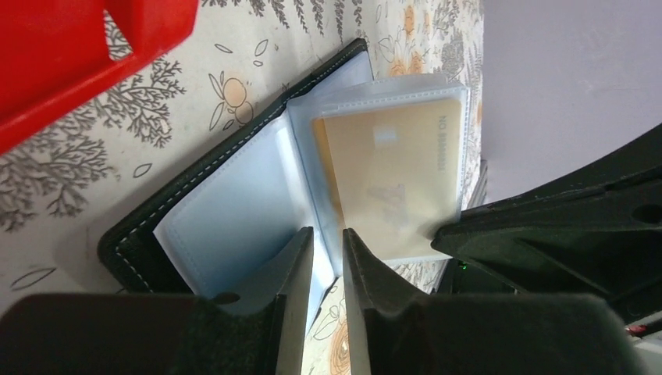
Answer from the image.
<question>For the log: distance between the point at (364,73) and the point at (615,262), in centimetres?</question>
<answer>approx. 15 cm</answer>
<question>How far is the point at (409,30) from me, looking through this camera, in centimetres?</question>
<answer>approx. 25 cm</answer>
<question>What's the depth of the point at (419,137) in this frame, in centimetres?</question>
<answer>approx. 13 cm</answer>
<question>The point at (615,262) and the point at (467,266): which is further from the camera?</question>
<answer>the point at (467,266)</answer>
